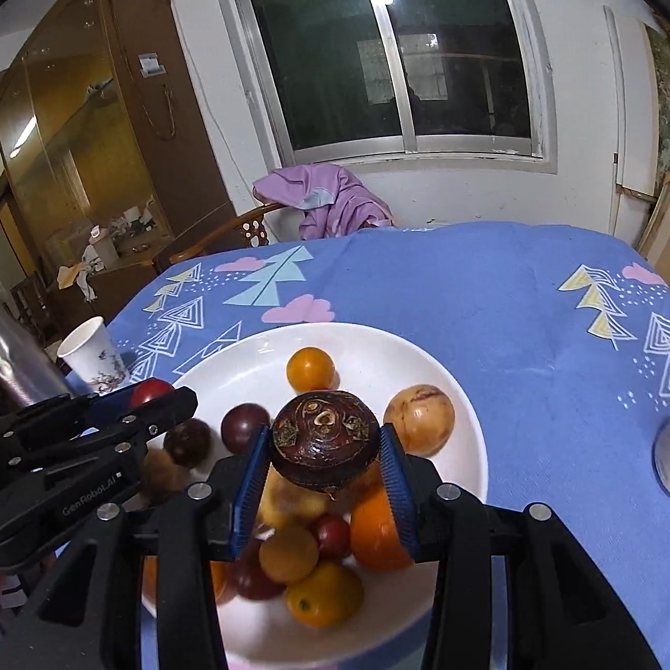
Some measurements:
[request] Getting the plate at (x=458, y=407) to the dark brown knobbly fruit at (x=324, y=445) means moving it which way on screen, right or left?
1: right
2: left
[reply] 2: left
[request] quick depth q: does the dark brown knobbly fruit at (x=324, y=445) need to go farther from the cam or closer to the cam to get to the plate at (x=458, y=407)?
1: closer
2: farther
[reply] 2: farther
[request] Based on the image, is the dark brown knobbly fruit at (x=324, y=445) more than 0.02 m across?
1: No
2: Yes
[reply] 2: Yes
